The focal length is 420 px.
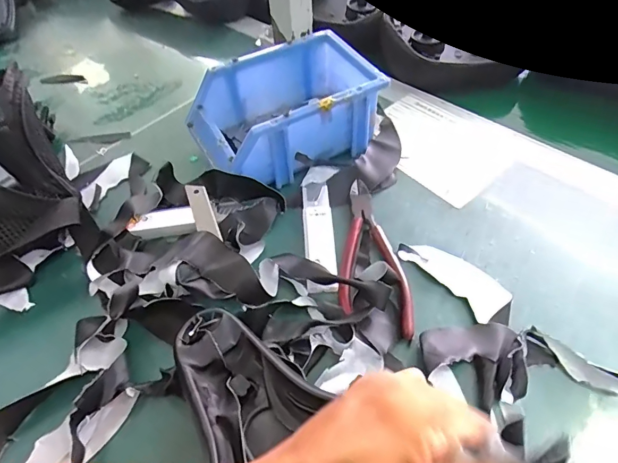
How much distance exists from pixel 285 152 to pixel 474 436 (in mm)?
290

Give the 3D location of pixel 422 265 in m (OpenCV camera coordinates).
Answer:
(0.095, 0.029, 0.352)

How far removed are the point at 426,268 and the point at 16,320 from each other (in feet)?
1.122

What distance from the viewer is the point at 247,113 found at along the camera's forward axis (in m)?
0.478

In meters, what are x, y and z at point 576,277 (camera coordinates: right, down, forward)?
(0.219, 0.038, 0.345)

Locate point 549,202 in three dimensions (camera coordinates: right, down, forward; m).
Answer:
(0.225, -0.027, 0.395)

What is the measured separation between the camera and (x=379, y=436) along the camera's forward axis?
153 millimetres

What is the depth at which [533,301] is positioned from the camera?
330 mm

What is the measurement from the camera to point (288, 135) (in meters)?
0.377

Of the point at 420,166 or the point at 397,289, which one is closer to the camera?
the point at 397,289

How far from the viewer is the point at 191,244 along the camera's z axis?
1.139 feet

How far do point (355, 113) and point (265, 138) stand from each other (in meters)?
0.094

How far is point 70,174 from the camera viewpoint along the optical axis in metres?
0.458

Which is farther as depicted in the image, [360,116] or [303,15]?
[303,15]

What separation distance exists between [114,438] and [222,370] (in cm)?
9.2

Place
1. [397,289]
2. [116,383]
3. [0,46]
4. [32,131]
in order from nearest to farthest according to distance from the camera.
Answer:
[116,383] → [397,289] → [32,131] → [0,46]

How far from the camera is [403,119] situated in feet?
1.574

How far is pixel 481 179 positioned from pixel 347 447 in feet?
1.098

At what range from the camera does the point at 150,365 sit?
31.6cm

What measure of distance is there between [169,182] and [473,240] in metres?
0.288

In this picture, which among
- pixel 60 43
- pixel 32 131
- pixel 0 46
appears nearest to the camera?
pixel 32 131

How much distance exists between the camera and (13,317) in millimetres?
349
